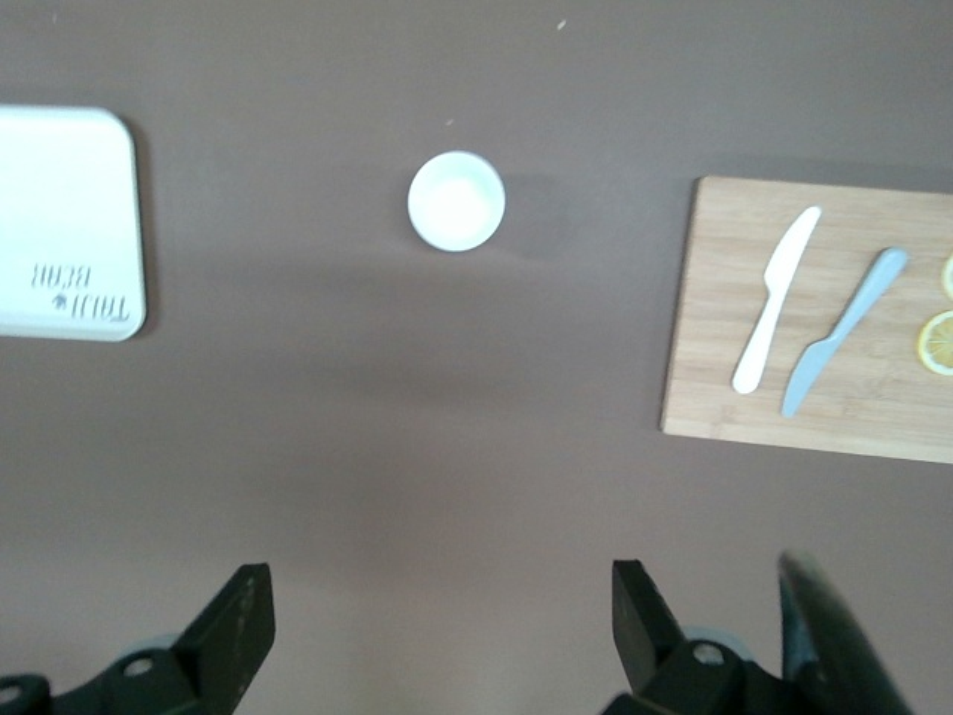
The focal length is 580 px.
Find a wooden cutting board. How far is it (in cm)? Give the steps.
Position in the image: (813, 319)
Edges: (805, 449), (833, 187)
Size in the image = √((833 - 805)² + (449 - 187)²) = 263 px
True size ≈ 23.9 cm
Distance = focal length × true size / size in the image = 580 × 23.9 / 263 = 52.7 cm
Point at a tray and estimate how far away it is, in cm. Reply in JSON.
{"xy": [67, 224], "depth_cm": 57.0}
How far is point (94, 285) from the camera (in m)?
0.579
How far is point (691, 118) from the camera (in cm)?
50.6
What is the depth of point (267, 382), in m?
0.587
